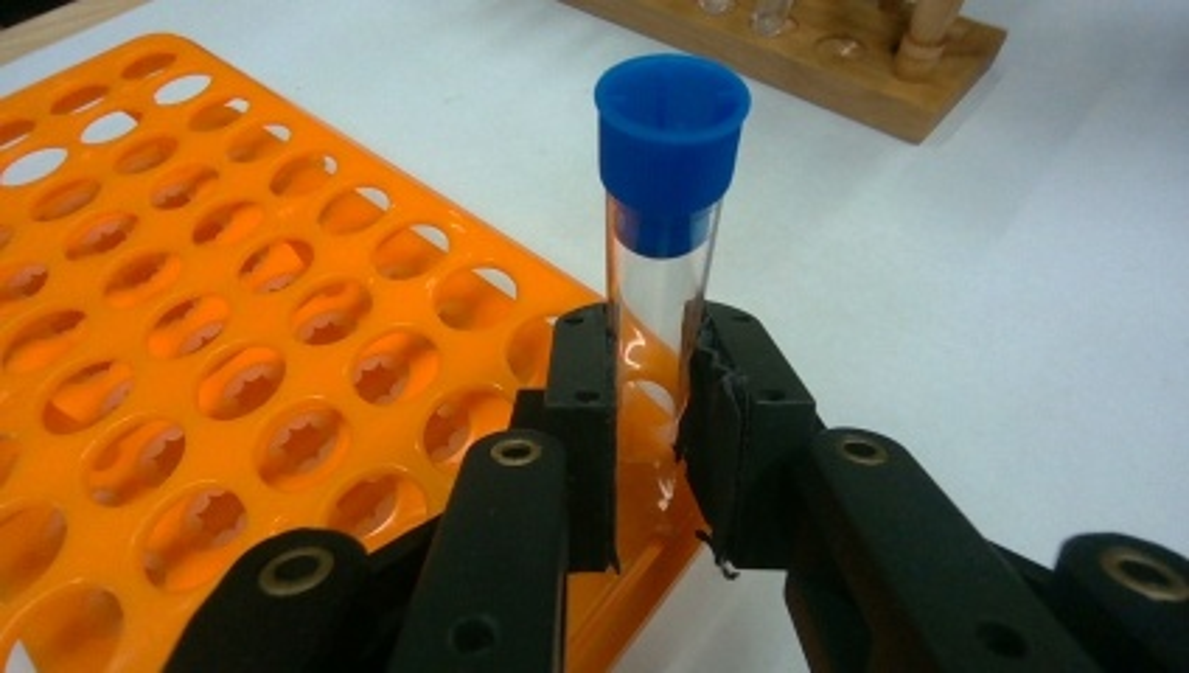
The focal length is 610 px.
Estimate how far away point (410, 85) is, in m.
0.266
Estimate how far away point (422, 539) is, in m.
0.070
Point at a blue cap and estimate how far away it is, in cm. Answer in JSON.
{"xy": [671, 99], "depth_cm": 6.3}
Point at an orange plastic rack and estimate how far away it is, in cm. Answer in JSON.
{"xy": [273, 323], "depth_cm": 13.0}
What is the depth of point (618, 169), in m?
0.062
